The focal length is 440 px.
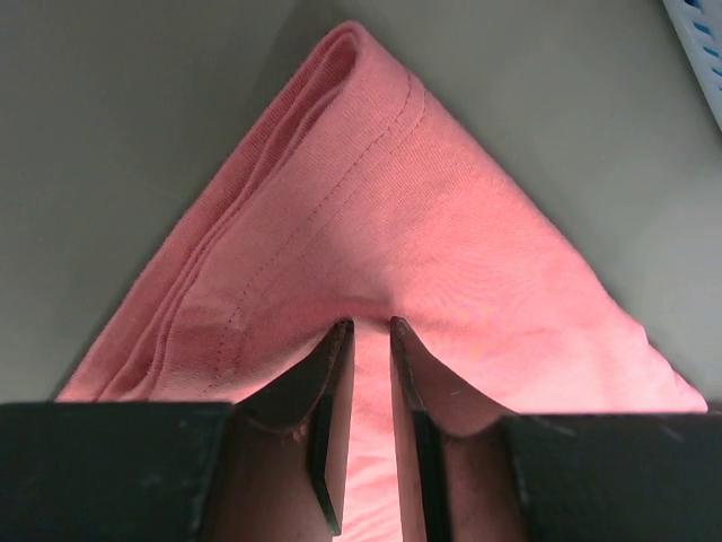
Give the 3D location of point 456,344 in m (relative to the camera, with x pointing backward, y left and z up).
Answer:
(-0.173, -0.035, -0.029)

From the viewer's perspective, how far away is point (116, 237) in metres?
0.10

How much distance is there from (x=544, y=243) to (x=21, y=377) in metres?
0.16

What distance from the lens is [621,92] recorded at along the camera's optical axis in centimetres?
14.3

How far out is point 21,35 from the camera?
7.7cm

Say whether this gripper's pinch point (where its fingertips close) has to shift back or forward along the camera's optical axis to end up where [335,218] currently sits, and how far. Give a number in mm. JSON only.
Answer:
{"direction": "back", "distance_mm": 32}

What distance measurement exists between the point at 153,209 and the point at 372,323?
0.08 meters

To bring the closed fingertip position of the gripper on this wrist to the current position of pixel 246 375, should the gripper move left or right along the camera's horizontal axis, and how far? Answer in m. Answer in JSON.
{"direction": "left", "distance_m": 0.037}

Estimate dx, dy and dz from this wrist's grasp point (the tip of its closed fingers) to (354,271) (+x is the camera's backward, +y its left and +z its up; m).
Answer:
(0.015, 0.005, 0.019)

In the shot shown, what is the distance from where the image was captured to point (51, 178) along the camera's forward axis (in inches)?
3.52

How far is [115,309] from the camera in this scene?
0.11 metres

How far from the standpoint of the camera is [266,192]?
10.5cm

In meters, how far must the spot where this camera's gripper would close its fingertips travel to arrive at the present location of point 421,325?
0.02

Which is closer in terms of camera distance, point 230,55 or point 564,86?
point 230,55

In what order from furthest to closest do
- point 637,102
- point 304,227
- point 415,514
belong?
1. point 637,102
2. point 304,227
3. point 415,514

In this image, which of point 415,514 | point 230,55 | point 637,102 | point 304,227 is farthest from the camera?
point 637,102

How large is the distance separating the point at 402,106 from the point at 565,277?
4.28 inches

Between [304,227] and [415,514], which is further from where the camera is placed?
[304,227]

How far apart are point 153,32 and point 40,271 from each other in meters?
0.06

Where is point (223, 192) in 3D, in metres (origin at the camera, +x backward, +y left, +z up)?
(-0.106, 0.034, 0.019)

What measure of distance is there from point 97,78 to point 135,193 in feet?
0.08

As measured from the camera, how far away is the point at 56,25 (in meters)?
0.08

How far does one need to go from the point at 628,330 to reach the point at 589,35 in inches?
5.71

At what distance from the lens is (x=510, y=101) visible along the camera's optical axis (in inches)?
5.00

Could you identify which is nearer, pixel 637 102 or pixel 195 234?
pixel 195 234

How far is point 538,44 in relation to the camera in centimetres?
12.1

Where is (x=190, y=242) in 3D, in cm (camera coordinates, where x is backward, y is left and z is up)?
(-10.9, 4.4, 0.7)
